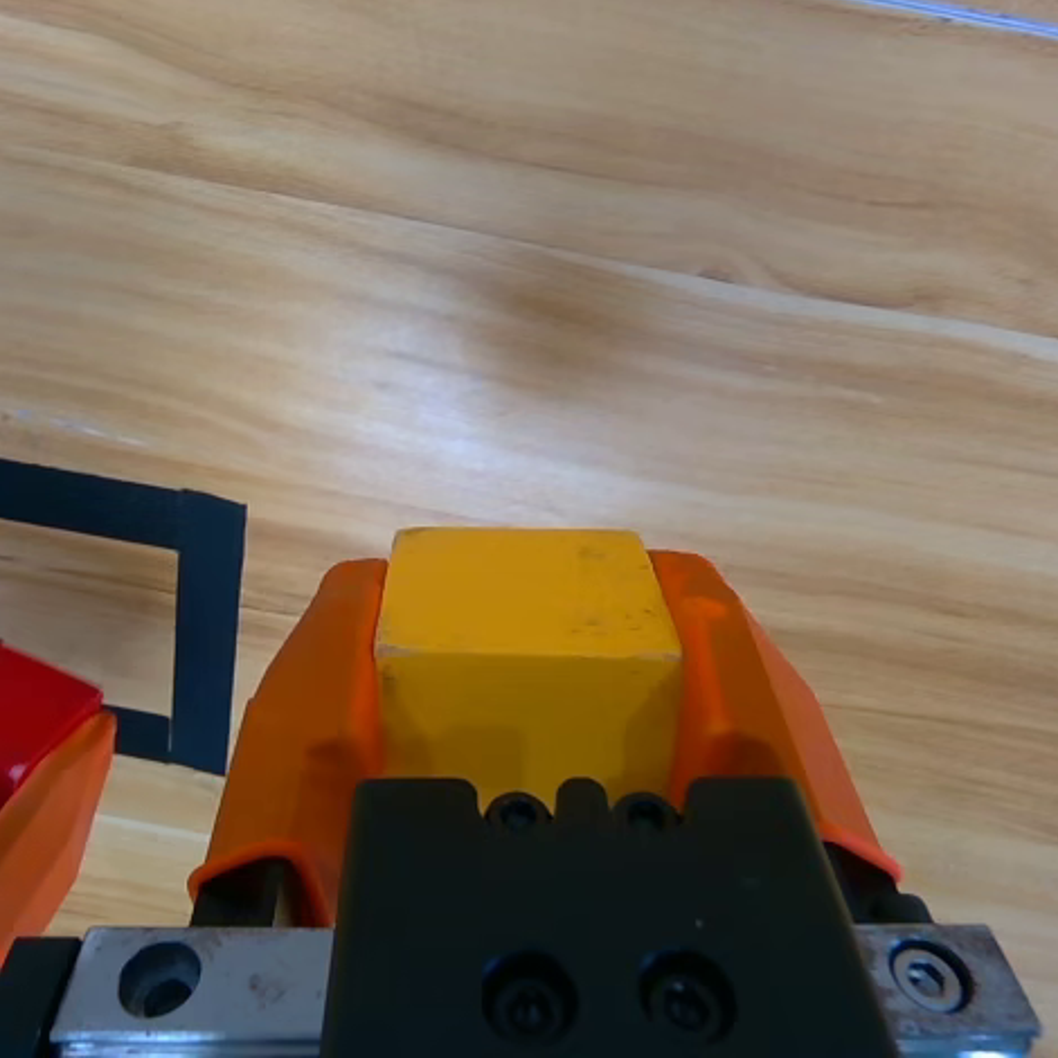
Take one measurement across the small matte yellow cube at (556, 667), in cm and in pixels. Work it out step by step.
Physical size ≈ 3.9 cm
Endpoints: (379, 667), (678, 667)
Size in pixels = 678 - 379 = 299 px
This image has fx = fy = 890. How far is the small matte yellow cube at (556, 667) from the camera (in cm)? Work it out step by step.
Depth = focal length · physical size / size in pixels = 890 · 3.9 / 299 = 11.6 cm
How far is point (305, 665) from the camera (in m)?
0.113
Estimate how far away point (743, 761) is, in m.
0.100
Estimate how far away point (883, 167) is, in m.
0.212
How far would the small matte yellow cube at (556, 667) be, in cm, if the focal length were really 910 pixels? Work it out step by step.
Depth = focal length · physical size / size in pixels = 910 · 3.9 / 299 = 11.9 cm
